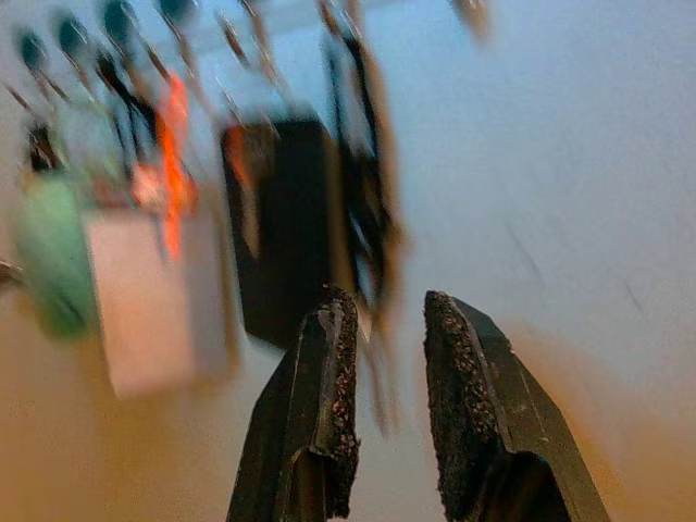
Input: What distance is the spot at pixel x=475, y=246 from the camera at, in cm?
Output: 14 cm
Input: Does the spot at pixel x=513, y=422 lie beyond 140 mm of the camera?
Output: no
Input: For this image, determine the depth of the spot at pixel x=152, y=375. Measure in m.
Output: 0.20 m
